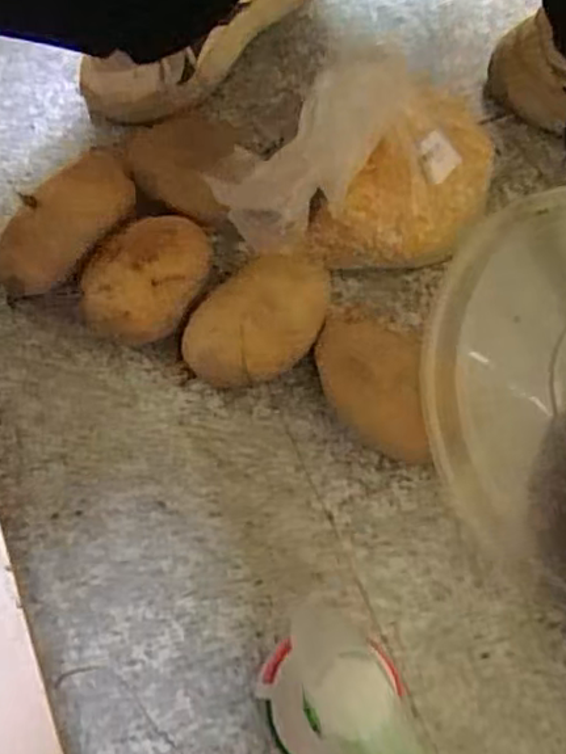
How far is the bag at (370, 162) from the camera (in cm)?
51.4
